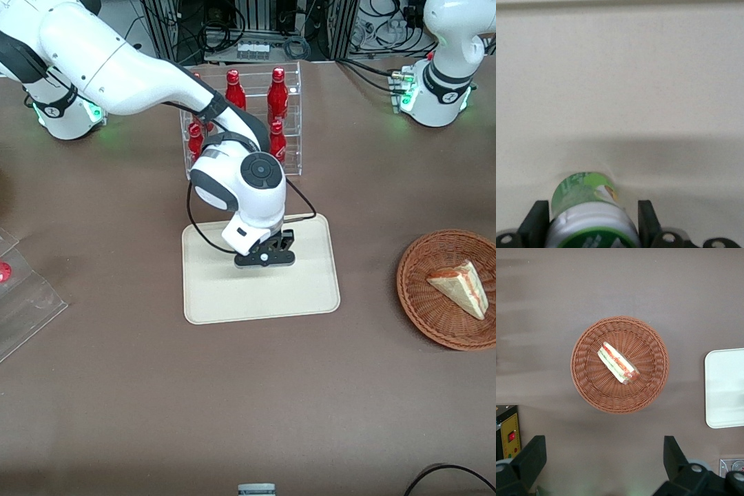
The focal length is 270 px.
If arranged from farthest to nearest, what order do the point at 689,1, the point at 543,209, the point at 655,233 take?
1. the point at 689,1
2. the point at 543,209
3. the point at 655,233

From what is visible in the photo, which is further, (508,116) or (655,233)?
(508,116)

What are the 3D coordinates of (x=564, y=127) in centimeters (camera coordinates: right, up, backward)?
(-4.5, -0.3, -21.7)

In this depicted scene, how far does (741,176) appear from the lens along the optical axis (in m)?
0.227

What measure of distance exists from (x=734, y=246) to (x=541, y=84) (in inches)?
6.75

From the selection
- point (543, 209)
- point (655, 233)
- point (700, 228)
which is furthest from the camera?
point (700, 228)

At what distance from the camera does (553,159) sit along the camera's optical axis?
0.220 m

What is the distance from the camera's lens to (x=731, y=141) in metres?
0.223

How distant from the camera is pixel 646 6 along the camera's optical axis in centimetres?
20.9

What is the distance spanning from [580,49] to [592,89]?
33 mm

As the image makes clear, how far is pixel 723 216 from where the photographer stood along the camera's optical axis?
230 mm

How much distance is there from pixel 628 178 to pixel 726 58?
0.125m

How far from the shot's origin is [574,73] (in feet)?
0.698

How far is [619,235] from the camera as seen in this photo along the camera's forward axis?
5.15 inches

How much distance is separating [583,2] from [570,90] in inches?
2.74

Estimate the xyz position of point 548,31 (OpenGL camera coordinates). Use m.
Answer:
(-0.057, 0.073, -0.209)

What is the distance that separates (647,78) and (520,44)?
4.07 inches

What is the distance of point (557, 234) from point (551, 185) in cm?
9.7

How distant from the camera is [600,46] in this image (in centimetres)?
21.1

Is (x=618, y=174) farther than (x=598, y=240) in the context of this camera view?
Yes

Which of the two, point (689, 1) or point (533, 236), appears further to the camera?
point (689, 1)

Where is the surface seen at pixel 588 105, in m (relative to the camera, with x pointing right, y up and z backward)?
(-0.026, 0.015, -0.216)

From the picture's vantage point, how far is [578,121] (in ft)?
0.712
